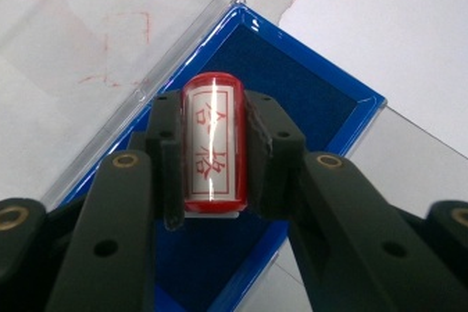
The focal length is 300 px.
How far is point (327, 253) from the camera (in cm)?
7.0
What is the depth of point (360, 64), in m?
0.155
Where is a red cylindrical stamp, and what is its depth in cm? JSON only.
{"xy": [213, 108], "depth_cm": 10.3}
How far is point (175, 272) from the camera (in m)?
0.122
